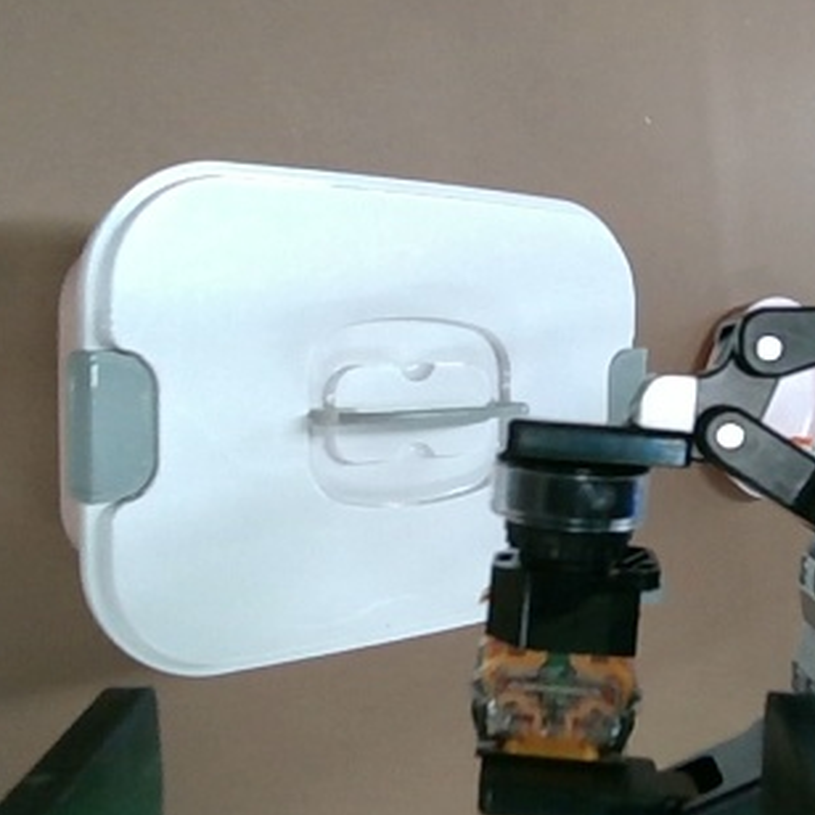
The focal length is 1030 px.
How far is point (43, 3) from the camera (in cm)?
55.6
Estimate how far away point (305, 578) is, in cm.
49.9
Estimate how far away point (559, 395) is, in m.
0.60
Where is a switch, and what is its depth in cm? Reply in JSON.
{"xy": [567, 681], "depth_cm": 23.9}
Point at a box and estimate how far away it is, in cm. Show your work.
Position in the image: (250, 512)
Edge pixels: (347, 175), (347, 649)
Size in the image = 649 - 175 = 474 px
Physical size ≈ 23.7 cm
Distance from the camera = focal length * physical size / size in the image = 1030 * 23.7 / 474 = 51.5 cm
